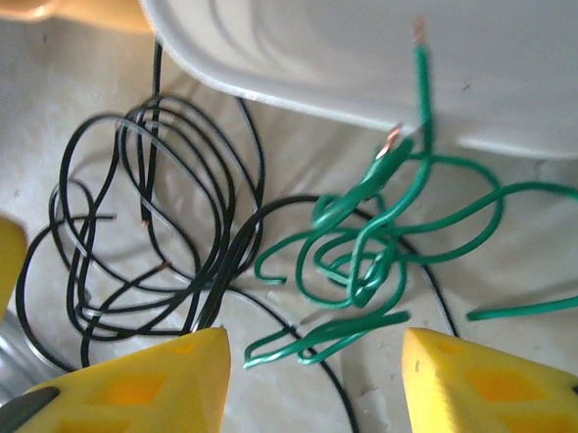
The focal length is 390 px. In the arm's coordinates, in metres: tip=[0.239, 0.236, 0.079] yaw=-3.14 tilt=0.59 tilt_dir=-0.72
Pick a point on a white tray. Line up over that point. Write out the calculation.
White tray: at (306, 36)
Where the gripper would land: (391, 278)
Error right in the image ~ -0.034 m
Error up in the image ~ 0.098 m
Image right, in the arm's axes = (cos(yaw), sin(yaw)) = (cos(-3.14), sin(-3.14)) = (-1.000, -0.002)
Image up, in the arm's axes = (-sin(yaw), cos(yaw)) = (0.002, -1.000)
Move = error right * image right + error up * image up = -0.034 * (-1.000, -0.002) + 0.098 * (0.002, -1.000) = (0.034, -0.098) m
Goal = tip + move = (0.239, 0.236) + (0.034, -0.098) = (0.273, 0.138) m
Length of the move = sqrt(0.034**2 + (-0.098)**2) = 0.104 m
Lined up to begin with (within 0.02 m)? 0.104 >= 0.02, so no
